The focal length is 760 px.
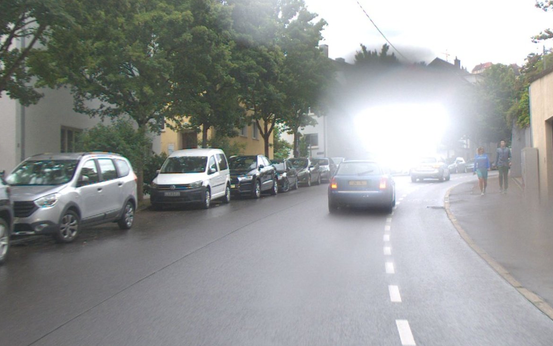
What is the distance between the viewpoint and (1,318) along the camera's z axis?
7.42 m

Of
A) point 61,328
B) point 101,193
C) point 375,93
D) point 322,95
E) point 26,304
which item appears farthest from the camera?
point 375,93

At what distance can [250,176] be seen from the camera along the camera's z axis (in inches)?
1121

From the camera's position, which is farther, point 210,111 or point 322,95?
point 322,95

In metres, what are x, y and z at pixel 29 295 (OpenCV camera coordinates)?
(-2.77, 1.31, 8.72)

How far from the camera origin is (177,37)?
25.3 meters

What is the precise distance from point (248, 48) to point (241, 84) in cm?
149

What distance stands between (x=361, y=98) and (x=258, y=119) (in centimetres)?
2241

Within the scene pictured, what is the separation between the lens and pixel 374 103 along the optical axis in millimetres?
62963

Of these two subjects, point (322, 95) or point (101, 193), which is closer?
point (101, 193)

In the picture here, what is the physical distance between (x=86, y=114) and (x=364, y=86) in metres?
36.9

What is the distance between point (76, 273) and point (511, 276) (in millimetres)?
5721

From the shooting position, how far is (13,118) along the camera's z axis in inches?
998

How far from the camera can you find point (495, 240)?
13.7 metres

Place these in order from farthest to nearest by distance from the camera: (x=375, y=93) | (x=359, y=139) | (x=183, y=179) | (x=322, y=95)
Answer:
(x=359, y=139) → (x=375, y=93) → (x=322, y=95) → (x=183, y=179)

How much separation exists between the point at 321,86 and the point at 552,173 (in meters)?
23.4

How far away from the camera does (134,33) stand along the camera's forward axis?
24.2 metres

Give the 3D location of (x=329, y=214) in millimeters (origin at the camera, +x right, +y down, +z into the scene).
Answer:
(1381, 1028, 19905)

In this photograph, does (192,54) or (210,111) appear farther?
(210,111)

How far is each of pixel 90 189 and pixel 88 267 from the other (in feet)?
15.8

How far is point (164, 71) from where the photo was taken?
23.9 m

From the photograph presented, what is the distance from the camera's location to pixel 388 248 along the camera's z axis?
42.3 feet

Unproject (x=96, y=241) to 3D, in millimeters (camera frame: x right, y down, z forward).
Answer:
(-3376, 1231, 14543)
